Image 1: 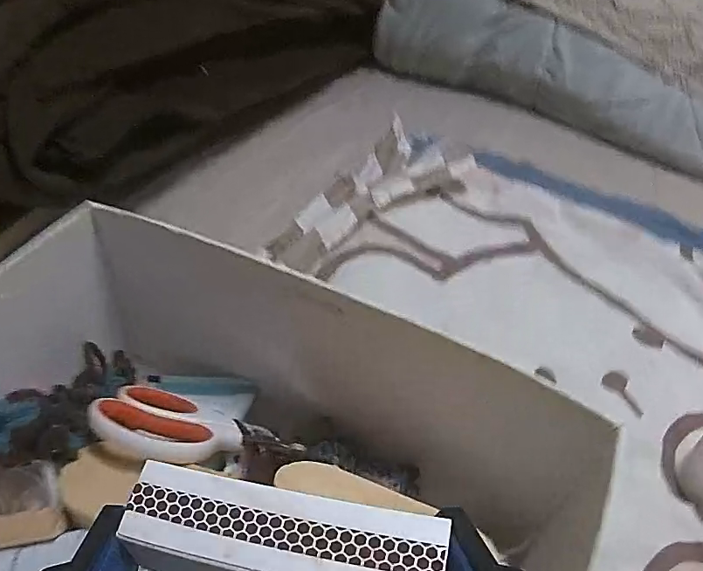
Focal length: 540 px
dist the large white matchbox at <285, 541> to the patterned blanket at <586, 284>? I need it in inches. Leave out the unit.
14.0
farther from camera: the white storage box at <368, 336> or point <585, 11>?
point <585, 11>
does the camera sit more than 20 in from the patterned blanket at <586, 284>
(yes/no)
No
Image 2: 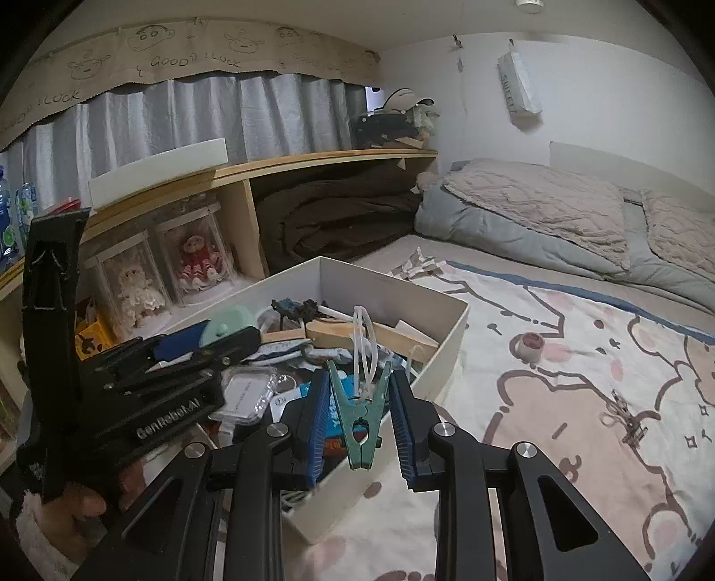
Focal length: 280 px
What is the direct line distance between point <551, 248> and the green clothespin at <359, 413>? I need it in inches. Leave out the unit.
33.0
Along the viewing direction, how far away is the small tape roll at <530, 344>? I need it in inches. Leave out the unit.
14.6
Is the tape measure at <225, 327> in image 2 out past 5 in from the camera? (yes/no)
Yes
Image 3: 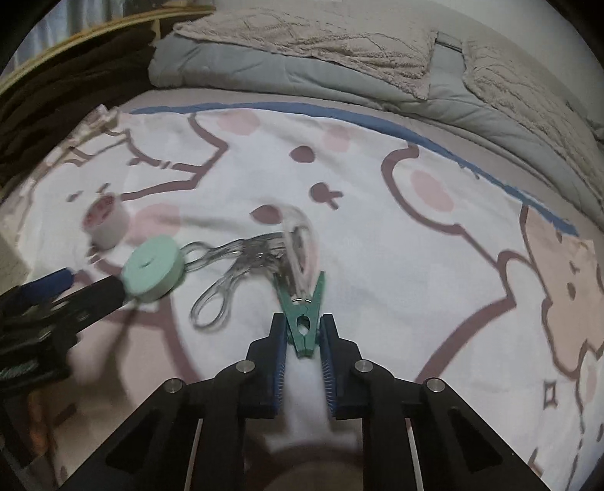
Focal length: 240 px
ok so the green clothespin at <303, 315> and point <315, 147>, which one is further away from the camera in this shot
point <315, 147>
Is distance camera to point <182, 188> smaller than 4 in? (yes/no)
No
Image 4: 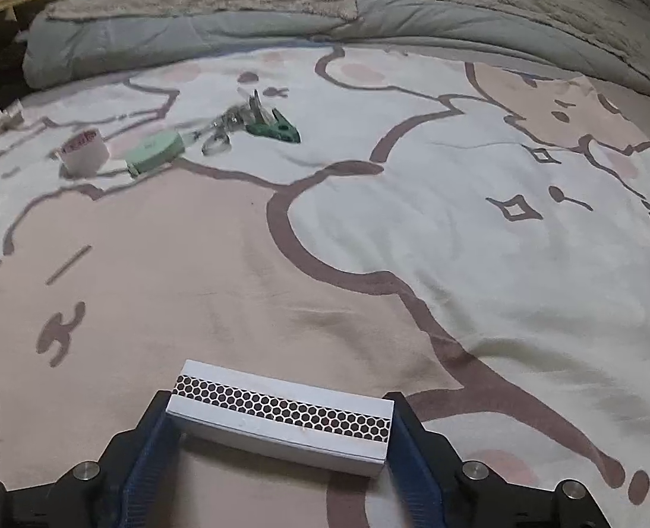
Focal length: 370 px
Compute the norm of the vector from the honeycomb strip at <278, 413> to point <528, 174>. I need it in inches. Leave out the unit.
9.1
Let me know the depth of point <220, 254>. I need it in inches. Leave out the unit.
6.7
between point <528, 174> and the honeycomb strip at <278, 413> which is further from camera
point <528, 174>
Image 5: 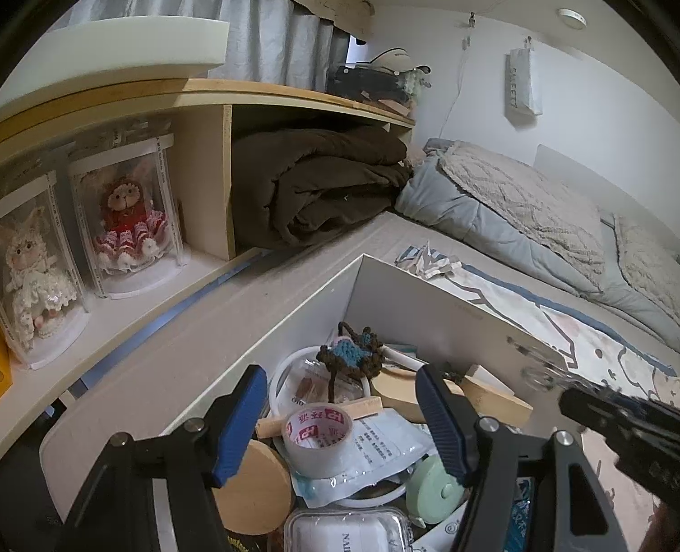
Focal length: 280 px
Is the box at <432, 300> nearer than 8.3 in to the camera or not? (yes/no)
No
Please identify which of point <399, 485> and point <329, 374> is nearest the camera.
point <399, 485>
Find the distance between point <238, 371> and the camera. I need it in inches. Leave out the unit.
5.7
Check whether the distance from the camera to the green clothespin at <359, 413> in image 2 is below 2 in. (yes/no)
No
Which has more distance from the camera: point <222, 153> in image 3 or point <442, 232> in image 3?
point <222, 153> in image 3
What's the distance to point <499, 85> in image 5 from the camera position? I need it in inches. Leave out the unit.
32.5
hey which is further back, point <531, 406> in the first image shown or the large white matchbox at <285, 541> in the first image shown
point <531, 406> in the first image shown
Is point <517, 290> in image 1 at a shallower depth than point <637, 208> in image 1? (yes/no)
Yes
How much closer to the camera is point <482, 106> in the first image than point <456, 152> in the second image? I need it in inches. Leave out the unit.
17.7
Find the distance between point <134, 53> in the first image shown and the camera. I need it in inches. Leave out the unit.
15.2
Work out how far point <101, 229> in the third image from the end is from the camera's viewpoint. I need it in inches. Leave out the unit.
5.6
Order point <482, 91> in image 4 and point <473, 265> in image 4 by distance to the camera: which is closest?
point <473, 265> in image 4
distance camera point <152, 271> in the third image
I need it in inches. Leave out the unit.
5.0
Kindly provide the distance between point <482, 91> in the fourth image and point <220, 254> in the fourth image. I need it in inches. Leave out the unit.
14.2
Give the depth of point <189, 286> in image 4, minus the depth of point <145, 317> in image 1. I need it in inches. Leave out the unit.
-4.9
